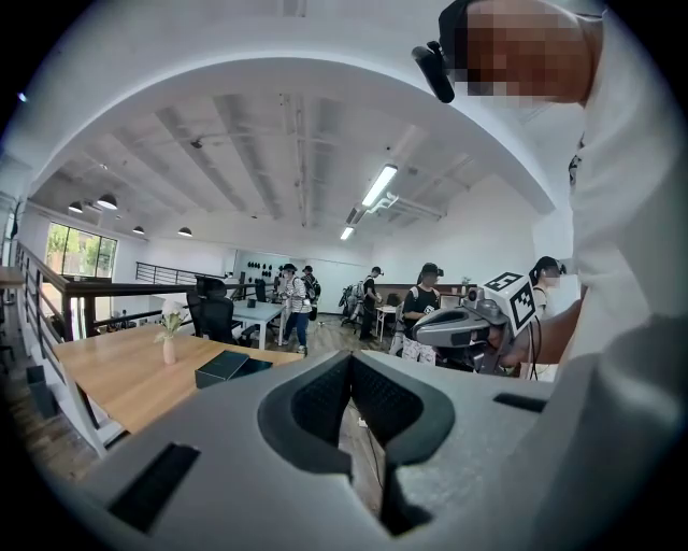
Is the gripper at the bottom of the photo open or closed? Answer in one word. Open
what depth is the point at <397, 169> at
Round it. 7 feet
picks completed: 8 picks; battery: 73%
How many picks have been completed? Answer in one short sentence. 8 picks have been completed.
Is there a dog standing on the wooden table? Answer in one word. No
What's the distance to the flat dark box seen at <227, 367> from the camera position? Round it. 2 feet
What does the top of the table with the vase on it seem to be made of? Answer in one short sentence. The tabletop seems to be made of wood.
